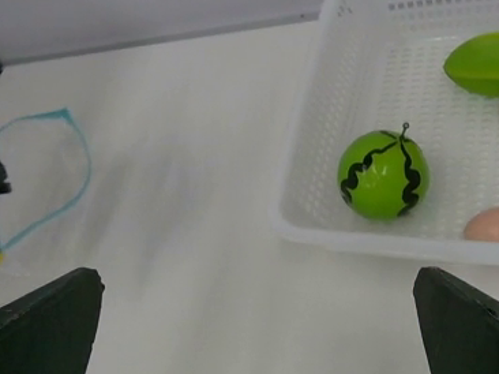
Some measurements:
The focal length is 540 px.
whats the distance to the green ball from the gripper fingers
(in centimetres) Number only. Answer: 32.7
